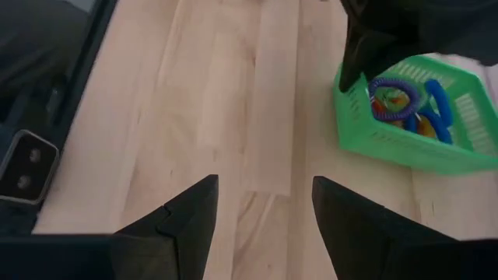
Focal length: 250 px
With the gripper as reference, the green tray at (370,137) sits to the right.
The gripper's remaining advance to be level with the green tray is 110 millimetres.
